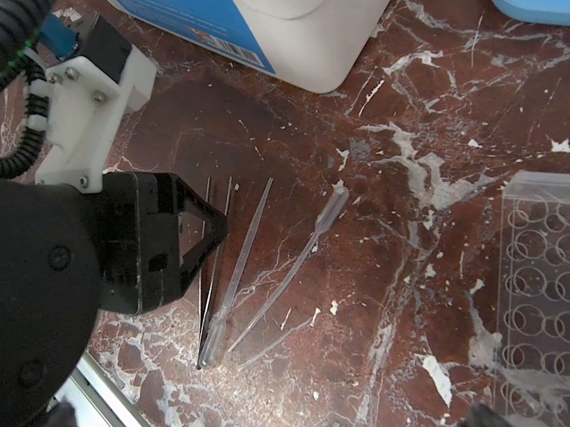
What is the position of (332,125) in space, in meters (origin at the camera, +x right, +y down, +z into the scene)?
(0.036, -0.065, 0.301)

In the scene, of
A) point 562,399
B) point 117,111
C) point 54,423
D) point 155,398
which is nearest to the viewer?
point 54,423

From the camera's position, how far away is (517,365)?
0.771ft

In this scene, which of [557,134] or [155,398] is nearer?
[557,134]

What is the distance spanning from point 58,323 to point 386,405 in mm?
213

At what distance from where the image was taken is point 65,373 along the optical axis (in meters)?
0.101

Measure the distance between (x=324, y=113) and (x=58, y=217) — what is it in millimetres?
239

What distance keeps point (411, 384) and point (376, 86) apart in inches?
7.86

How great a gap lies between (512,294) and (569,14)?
6.94 inches

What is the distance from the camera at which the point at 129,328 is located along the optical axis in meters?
0.313

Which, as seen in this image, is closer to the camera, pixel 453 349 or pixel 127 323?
pixel 453 349

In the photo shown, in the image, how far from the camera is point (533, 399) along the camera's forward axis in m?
0.230

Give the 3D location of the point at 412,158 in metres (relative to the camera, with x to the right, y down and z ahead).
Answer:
(0.090, -0.038, 0.279)

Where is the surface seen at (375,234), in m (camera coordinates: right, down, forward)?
(0.062, 0.013, 0.275)

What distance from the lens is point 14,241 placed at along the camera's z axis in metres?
0.090

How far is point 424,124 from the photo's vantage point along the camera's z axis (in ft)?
0.922

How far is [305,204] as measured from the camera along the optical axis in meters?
0.294

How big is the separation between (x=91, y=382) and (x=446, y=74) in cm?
35.8

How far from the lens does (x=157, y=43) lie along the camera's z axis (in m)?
0.373

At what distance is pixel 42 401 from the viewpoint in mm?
96

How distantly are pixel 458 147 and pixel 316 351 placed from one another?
6.48 inches

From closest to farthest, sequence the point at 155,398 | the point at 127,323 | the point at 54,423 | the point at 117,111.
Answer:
1. the point at 54,423
2. the point at 117,111
3. the point at 155,398
4. the point at 127,323

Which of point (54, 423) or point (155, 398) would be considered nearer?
point (54, 423)
